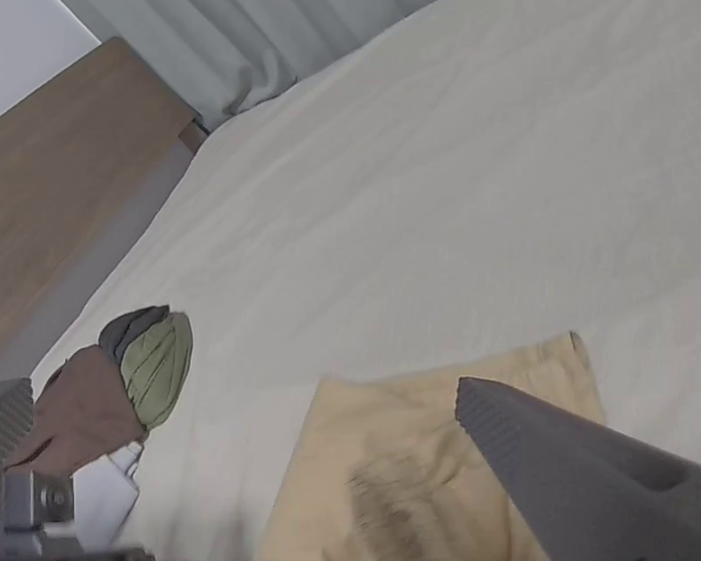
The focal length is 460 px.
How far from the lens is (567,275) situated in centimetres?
34.2

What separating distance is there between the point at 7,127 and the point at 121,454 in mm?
923

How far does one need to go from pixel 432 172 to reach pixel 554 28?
0.290 meters

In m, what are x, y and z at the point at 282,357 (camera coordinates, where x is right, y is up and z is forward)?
(-0.068, -0.081, 0.481)

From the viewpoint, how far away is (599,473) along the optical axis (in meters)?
0.065

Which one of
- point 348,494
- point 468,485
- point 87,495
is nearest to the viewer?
point 468,485

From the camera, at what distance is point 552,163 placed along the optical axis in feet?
1.385

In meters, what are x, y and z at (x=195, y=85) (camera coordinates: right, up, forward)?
(-0.466, 0.590, 1.261)

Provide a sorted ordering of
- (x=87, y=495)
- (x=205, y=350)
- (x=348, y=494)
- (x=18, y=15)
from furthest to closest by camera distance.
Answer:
(x=18, y=15)
(x=205, y=350)
(x=87, y=495)
(x=348, y=494)

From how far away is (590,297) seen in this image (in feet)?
1.047

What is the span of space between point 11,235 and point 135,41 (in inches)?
28.31

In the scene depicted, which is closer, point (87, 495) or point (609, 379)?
point (609, 379)

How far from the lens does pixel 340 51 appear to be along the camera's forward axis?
3.834 feet

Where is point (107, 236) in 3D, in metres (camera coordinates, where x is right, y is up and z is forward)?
(-0.628, 0.092, 1.088)

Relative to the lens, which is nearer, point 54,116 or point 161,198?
point 54,116

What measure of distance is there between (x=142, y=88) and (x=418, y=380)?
4.267ft

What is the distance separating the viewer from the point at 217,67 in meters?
1.233

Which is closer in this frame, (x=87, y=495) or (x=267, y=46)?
(x=87, y=495)

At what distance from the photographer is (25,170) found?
92.6 centimetres

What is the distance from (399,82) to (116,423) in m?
0.702

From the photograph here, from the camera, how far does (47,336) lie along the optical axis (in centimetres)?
92.4

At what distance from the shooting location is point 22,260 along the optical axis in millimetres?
897

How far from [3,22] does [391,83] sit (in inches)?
45.38
